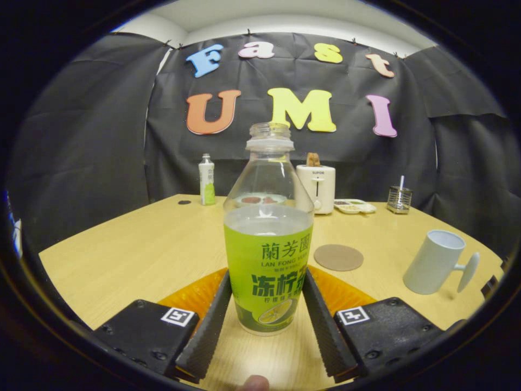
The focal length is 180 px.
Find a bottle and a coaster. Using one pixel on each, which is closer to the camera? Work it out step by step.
Bottle: pixel (269, 205), depth ≈ 10.2 cm
Coaster: pixel (336, 257), depth ≈ 26.7 cm
Compare the depths: 10.2 < 26.7
Closer: bottle
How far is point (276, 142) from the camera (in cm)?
10.8
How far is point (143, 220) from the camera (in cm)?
43.7
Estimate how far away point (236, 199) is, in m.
0.109
